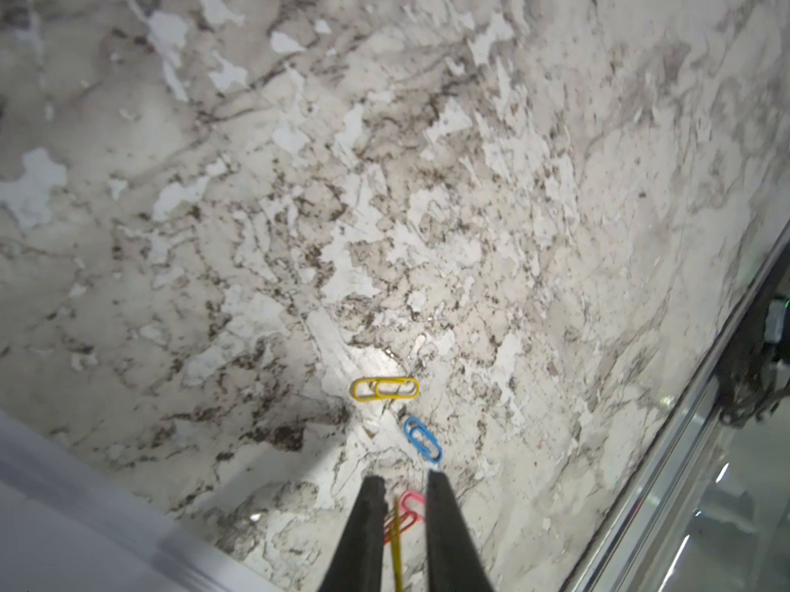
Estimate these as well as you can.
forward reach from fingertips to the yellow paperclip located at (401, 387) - 0.037 metres
